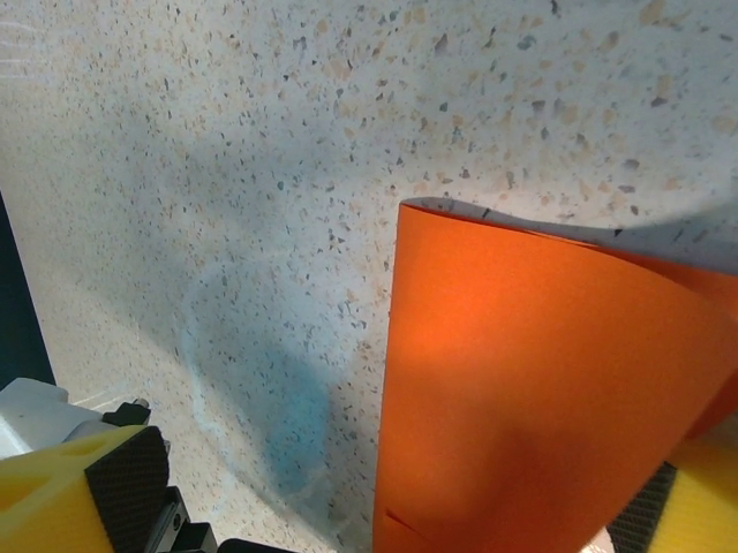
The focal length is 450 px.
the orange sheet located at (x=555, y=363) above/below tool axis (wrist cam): 1.7 cm up
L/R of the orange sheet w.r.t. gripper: right
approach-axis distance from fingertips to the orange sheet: 0.7 cm
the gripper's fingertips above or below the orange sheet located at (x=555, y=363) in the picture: below
